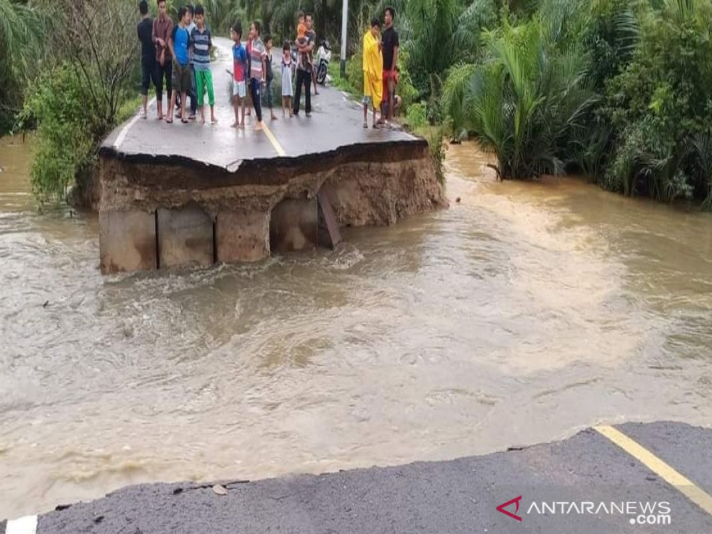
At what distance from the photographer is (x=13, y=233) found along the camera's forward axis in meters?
11.8

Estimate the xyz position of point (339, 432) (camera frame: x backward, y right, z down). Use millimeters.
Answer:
(-5729, -121, 1195)

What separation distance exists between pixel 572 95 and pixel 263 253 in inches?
332

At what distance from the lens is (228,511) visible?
169 inches

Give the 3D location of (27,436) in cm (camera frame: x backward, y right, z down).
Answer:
(-572, -236, 121)

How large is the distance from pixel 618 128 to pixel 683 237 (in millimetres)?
3990

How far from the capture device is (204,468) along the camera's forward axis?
5175mm

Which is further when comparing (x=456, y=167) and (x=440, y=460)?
(x=456, y=167)

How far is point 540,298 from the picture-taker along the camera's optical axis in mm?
8884

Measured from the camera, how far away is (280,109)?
1607cm

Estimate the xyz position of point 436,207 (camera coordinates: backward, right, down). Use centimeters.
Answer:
(-1304, 133, -99)

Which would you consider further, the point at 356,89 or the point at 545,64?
the point at 356,89

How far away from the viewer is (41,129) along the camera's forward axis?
12897mm

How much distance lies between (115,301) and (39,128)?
581 cm

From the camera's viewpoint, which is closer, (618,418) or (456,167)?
(618,418)

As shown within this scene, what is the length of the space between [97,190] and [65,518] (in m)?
9.22

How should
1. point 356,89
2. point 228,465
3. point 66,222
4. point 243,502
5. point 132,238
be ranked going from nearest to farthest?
point 243,502 → point 228,465 → point 132,238 → point 66,222 → point 356,89

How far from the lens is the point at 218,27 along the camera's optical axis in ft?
223

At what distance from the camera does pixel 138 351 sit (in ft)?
24.3

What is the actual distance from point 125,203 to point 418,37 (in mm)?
15140

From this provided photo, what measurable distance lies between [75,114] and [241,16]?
41558 mm

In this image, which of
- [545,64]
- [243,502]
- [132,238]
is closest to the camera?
[243,502]

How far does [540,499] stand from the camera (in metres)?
4.36
